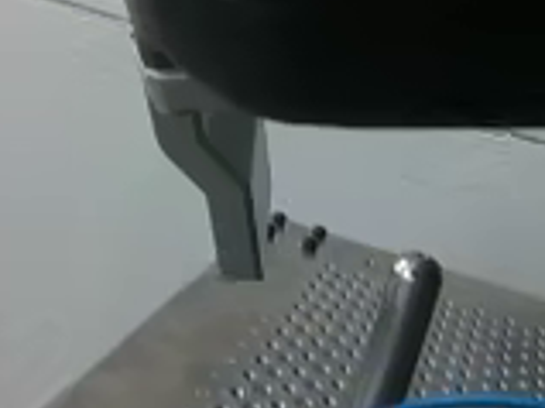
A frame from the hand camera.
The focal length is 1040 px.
Input: The spot at pixel 399,159 farther than the spot at pixel 385,358 by?
Output: It's 3.1 feet farther away.
Input: Looking at this photo, what's the depth of the spot at pixel 101,125?
Output: Close to 4.2 feet.
Input: What's the distance from my viewpoint to the spot at pixel 385,186?
Output: 3.9 feet from the camera.
Input: How far into the scene is the spot at pixel 107,8, counting from the camera?
Output: I'd say 4.0 feet.
Input: How far from the camera would you say the spot at pixel 63,204 is?
Output: It's 4.3 feet away.
Input: Can you measure the spot at pixel 63,204 to the spot at pixel 101,125?
Output: About 0.4 feet apart.
